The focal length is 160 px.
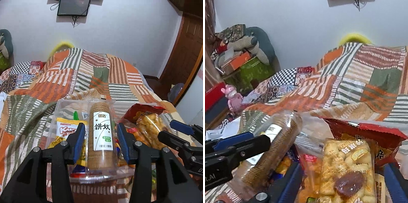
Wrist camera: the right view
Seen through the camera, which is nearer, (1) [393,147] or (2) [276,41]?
(1) [393,147]

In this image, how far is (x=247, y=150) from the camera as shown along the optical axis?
0.14 metres

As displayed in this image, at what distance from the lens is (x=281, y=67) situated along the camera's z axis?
1876mm

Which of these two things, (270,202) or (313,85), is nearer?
(270,202)

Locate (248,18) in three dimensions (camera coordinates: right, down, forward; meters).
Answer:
(-0.750, -1.024, 1.646)

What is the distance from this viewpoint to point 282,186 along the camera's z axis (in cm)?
8.3

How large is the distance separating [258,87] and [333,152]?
3.942ft

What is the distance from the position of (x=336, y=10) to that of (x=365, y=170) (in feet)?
4.89

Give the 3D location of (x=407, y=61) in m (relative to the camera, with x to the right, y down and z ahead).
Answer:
(0.373, -0.172, 0.500)

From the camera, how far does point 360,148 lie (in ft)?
0.43

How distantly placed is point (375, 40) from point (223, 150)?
149.0cm

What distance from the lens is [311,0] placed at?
1302 millimetres

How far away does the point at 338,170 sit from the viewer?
0.386 feet

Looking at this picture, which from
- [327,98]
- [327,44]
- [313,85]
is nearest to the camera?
[327,98]

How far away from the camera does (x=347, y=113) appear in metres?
0.41

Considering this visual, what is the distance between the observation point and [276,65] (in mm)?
1879

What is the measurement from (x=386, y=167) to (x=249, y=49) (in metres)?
1.79

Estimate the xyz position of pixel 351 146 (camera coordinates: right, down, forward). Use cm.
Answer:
(4.0, 4.0, 13.3)

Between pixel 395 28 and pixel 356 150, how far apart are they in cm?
143.5

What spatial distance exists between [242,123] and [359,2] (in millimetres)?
1327

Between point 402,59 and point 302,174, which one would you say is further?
point 402,59

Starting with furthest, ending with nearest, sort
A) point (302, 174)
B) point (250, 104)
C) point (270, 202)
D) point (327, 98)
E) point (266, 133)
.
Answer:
point (250, 104) > point (327, 98) > point (266, 133) > point (302, 174) > point (270, 202)

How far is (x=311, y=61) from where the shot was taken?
168.6cm
